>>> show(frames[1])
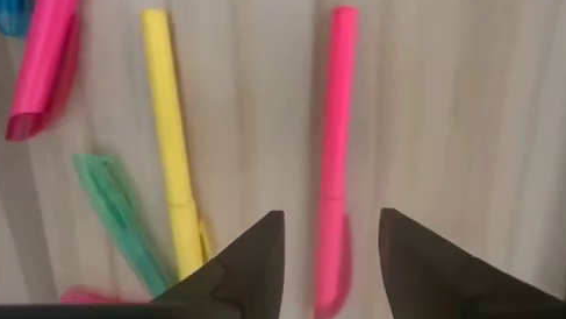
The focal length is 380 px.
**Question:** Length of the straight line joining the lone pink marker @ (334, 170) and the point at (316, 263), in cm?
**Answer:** A string stretched from the lone pink marker @ (334, 170) to the point at (316, 263) would measure 4.8 centimeters.

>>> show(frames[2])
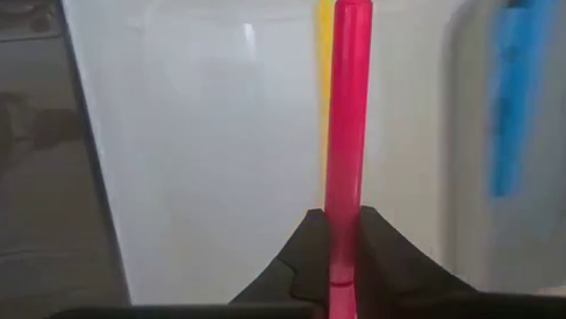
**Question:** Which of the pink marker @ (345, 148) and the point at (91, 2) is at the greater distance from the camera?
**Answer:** Comparing the pink marker @ (345, 148) with the point at (91, 2), the object at greater depth is the point at (91, 2).

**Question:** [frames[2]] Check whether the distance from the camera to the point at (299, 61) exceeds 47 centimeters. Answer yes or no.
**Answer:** No

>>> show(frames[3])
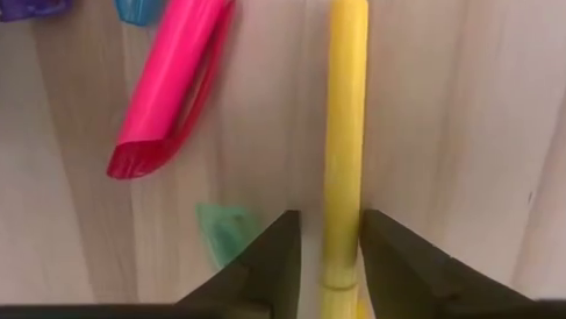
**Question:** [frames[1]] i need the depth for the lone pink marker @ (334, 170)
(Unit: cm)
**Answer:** The range from the camera to the lone pink marker @ (334, 170) is 15.9 centimeters.

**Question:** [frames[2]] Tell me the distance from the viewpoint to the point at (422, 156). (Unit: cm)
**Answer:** The estimated depth of the point at (422, 156) from the camera is 22.7 centimeters.

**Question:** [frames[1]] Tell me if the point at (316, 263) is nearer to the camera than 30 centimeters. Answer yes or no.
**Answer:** Yes

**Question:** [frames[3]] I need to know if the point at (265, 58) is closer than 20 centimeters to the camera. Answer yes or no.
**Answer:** Yes

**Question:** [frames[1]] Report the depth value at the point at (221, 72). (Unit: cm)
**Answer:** The picture puts the point at (221, 72) at a depth of 15.5 centimeters.

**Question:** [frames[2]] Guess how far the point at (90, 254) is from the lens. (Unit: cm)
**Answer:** The depth at the point at (90, 254) is 20.6 centimeters.

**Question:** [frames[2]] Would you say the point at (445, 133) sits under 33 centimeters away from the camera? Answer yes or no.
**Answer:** Yes

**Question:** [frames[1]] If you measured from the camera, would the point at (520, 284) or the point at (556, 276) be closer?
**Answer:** In the comparison between the point at (520, 284) and the point at (556, 276), the closer to the camera is the point at (520, 284).

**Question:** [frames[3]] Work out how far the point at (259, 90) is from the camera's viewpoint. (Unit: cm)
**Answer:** The range from the camera to the point at (259, 90) is 10.0 centimeters.

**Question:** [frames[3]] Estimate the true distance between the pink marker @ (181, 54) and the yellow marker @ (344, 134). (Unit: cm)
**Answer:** The Euclidean distance from the pink marker @ (181, 54) to the yellow marker @ (344, 134) measures 4.3 centimeters.

